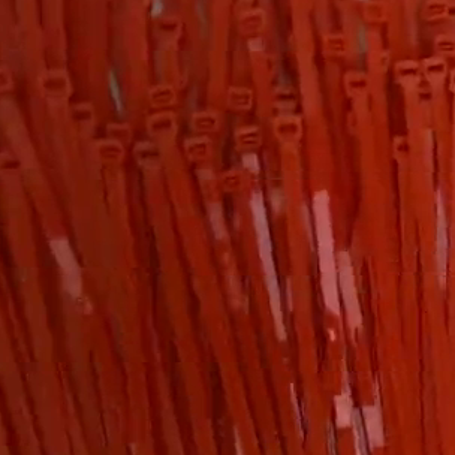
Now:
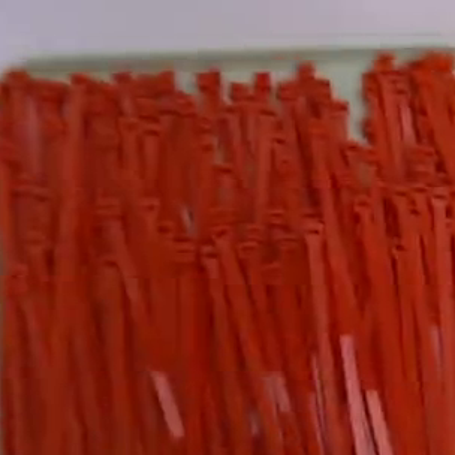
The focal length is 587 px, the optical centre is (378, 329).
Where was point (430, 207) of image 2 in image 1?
[449, 93]
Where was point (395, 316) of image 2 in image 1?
[392, 241]
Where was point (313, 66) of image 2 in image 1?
out of view
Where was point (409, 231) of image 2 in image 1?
[418, 124]
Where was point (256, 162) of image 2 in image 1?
[210, 13]
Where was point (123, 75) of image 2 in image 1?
out of view
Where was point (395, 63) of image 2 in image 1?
out of view
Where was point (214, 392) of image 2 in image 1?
[159, 334]
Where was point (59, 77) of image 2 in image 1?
out of view
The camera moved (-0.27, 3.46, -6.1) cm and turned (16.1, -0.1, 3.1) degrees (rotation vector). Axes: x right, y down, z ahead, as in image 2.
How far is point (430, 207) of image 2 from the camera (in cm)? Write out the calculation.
Same point in image 1: (449, 93)
Lens distortion: small
Corrected for the turn = (449, 93) rotated by (-16.1, 0.1, -3.1) degrees = (437, 266)
Shift in y = 266 - 207 = 59 px
Pixels from centre = 266 - 329 = -63 px
Depth = (focal length * move down - pixels from centre * move ahead) / shift = (587 * 3.46 - (-63) * (-6.1)) / 59 = (2031.02 - 384.3) / 59 = 1646.72 / 59 = 27.9 cm
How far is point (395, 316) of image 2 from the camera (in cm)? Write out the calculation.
Same point in image 1: (392, 241)
Lens distortion: small
Corrected for the turn = (392, 241) rotated by (-16.1, 0.1, -3.1) degrees = (393, 406)
Shift in y = 406 - 316 = 90 px
Pixels from centre = 406 - 329 = 77 px
Depth = (focal length * move down - pixels from centre * move ahead) / shift = (587 * 3.46 - 77 * (-6.1)) / 90 = (2031.02 - (-469.7)) / 90 = 2500.72 / 90 = 27.8 cm
